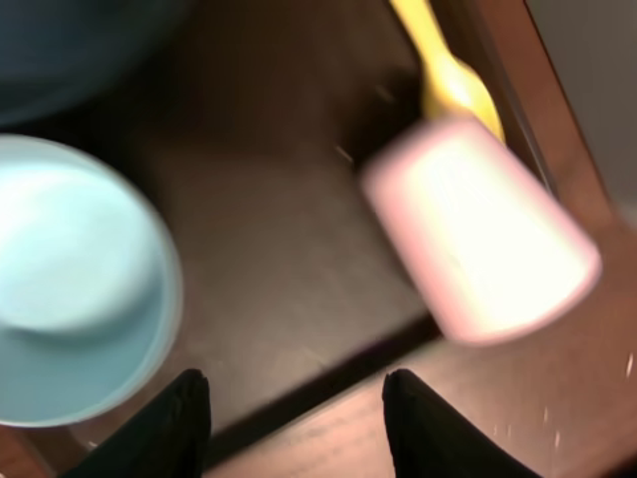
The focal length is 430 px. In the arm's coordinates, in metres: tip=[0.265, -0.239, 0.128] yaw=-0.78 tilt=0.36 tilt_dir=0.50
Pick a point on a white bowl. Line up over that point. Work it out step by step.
White bowl: pixel (17, 278)
Where the gripper would land: (264, 276)
Offset right in the image: about -0.119 m
Offset up in the image: about 0.001 m
Image right, in the arm's axes = (cos(yaw), sin(yaw)) = (cos(-0.78), sin(-0.78)) = (0.711, -0.703)
Image up, in the arm's axes = (-sin(yaw), cos(yaw)) = (0.703, 0.711)
Move = offset right * image right + offset up * image up = -0.119 * (0.711, -0.703) + 0.001 * (0.703, 0.711) = (-0.084, 0.084) m
Target = tip + move = (0.265, -0.239) + (-0.084, 0.084) = (0.181, -0.155) m
Distance to move = sqrt((-0.084)^2 + 0.084^2) = 0.119 m
Lined up to begin with (within 0.02 m)? 0.119 >= 0.02, so no
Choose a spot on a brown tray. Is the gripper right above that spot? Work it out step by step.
Brown tray: pixel (304, 266)
Where the gripper would land: (264, 276)
Offset right in the image: about 0.020 m
Offset up in the image: about 0.006 m
Image right, in the arm's axes = (cos(yaw), sin(yaw)) = (cos(-0.78), sin(-0.78)) = (0.711, -0.703)
Image up, in the arm's axes = (-sin(yaw), cos(yaw)) = (0.703, 0.711)
Move = offset right * image right + offset up * image up = 0.020 * (0.711, -0.703) + 0.006 * (0.703, 0.711) = (0.018, -0.010) m
Target = tip + move = (0.265, -0.239) + (0.018, -0.010) = (0.283, -0.249) m
Distance to move = sqrt(0.018^2 + (-0.010)^2) = 0.021 m
Lined up (within 0.02 m)? 0.021 >= 0.02, so no
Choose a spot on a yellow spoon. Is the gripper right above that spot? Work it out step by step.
Yellow spoon: pixel (442, 67)
Where the gripper would land: (264, 276)
Offset right in the image: about 0.085 m
Offset up in the image: about 0.106 m
Image right, in the arm's axes = (cos(yaw), sin(yaw)) = (cos(-0.78), sin(-0.78)) = (0.711, -0.703)
Image up, in the arm's axes = (-sin(yaw), cos(yaw)) = (0.703, 0.711)
Move = offset right * image right + offset up * image up = 0.085 * (0.711, -0.703) + 0.106 * (0.703, 0.711) = (0.135, 0.016) m
Target = tip + move = (0.265, -0.239) + (0.135, 0.016) = (0.400, -0.223) m
Distance to move = sqrt(0.135^2 + 0.016^2) = 0.136 m
Lined up (within 0.02 m)? 0.136 >= 0.02, so no
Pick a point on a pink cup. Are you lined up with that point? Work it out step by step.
Pink cup: pixel (483, 233)
Where the gripper would land: (264, 276)
Offset right in the image: about 0.084 m
Offset up in the image: about 0.029 m
Image right, in the arm's axes = (cos(yaw), sin(yaw)) = (cos(-0.78), sin(-0.78)) = (0.711, -0.703)
Image up, in the arm's axes = (-sin(yaw), cos(yaw)) = (0.703, 0.711)
Move = offset right * image right + offset up * image up = 0.084 * (0.711, -0.703) + 0.029 * (0.703, 0.711) = (0.080, -0.038) m
Target = tip + move = (0.265, -0.239) + (0.080, -0.038) = (0.345, -0.277) m
Distance to move = sqrt(0.080^2 + (-0.038)^2) = 0.089 m
Lined up (within 0.02 m)? 0.089 >= 0.02, so no
